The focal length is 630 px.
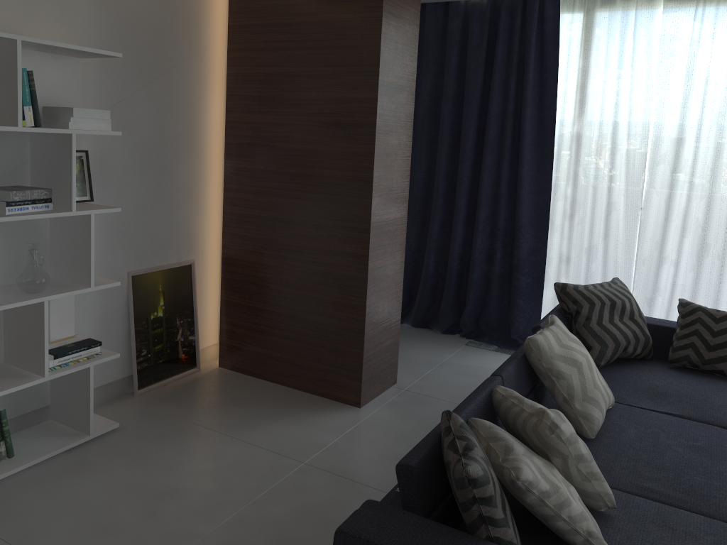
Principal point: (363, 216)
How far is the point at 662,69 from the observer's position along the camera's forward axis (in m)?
4.14

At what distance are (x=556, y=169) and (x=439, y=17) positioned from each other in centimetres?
146

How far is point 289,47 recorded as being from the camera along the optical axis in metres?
3.53

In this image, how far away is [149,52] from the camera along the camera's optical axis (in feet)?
11.2

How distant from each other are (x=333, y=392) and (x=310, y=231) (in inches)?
36.4

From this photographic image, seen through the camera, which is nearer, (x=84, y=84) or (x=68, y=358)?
(x=68, y=358)

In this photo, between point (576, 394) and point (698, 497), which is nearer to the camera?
point (698, 497)

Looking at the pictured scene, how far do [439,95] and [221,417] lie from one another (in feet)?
9.46

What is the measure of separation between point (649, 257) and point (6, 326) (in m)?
3.87

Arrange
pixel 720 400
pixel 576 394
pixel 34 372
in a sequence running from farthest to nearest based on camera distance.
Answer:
1. pixel 720 400
2. pixel 34 372
3. pixel 576 394

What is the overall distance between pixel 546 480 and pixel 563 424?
258 millimetres

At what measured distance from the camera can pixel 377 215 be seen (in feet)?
11.2

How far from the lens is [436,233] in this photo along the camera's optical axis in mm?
4914

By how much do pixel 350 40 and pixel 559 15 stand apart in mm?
1826

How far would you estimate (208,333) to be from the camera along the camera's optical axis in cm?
406

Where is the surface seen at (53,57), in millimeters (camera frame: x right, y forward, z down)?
(-1431, 2895, -736)

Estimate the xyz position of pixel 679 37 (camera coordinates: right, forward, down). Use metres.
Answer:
(2.06, 4.09, -1.16)

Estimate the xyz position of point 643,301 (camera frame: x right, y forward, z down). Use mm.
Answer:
(1932, 4325, 589)

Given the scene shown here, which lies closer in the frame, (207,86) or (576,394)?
(576,394)

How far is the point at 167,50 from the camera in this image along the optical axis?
11.5 ft

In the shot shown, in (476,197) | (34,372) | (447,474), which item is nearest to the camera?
(447,474)

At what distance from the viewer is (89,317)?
3.25 metres

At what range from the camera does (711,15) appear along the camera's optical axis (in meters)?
4.00
